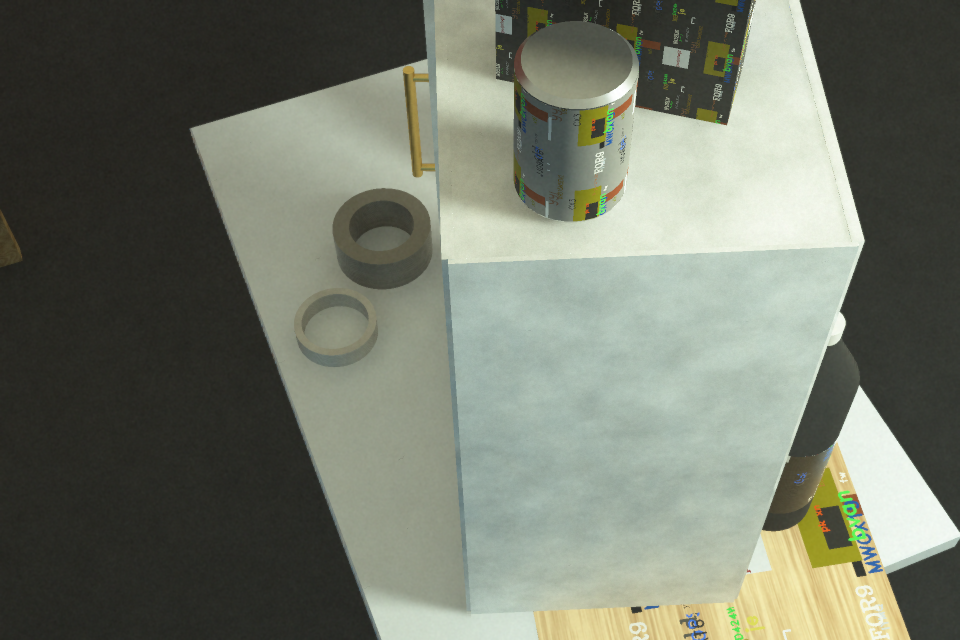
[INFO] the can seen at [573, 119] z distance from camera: 0.749 meters
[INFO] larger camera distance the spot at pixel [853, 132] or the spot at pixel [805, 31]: the spot at pixel [853, 132]
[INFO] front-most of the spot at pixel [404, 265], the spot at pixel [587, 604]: the spot at pixel [587, 604]
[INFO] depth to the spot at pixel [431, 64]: 1.071 meters
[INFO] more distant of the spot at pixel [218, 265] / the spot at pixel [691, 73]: the spot at pixel [218, 265]
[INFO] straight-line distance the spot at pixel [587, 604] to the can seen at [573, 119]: 0.653 meters
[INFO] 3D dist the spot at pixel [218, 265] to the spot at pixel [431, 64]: 1.381 meters
